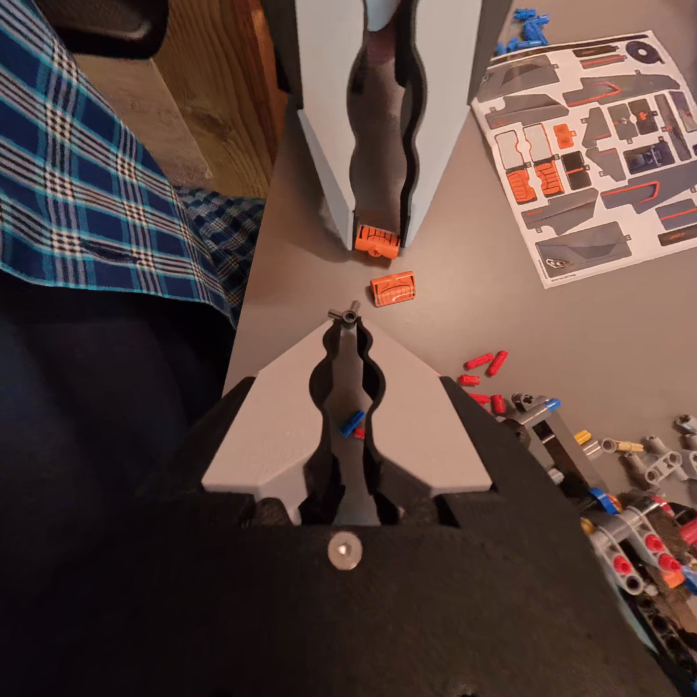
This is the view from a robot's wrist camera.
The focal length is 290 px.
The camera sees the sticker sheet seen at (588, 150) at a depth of 18.8cm.
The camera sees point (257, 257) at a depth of 16.9cm.
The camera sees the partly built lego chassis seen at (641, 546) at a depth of 11.8cm.
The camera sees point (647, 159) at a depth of 19.0cm.
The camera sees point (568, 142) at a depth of 18.9cm.
